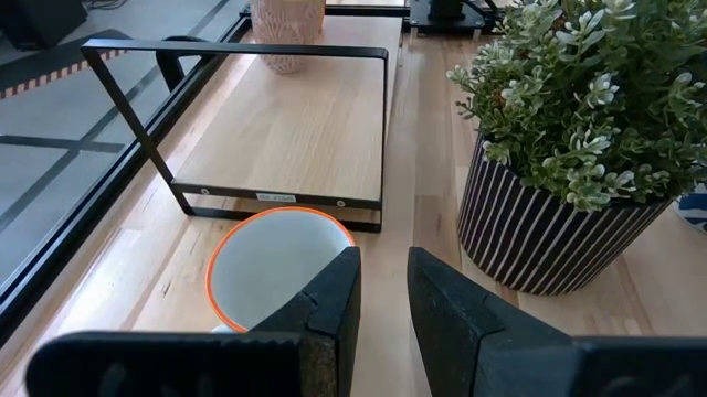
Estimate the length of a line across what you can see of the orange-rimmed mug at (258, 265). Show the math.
True size ≈ 8.2 cm
Opposite edges: (212, 306), (320, 213)
Size in the image = √((320 − 212)² + (306 − 213)²) = 143 px
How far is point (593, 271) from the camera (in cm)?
27.5
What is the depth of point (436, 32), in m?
0.633
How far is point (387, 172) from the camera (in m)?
0.404
